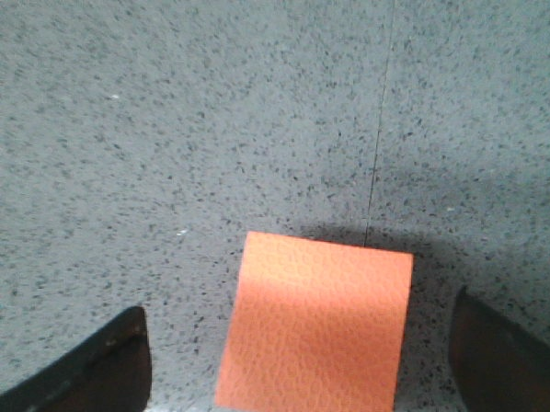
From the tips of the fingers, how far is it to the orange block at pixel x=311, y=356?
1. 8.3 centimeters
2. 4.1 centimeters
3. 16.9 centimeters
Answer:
2.
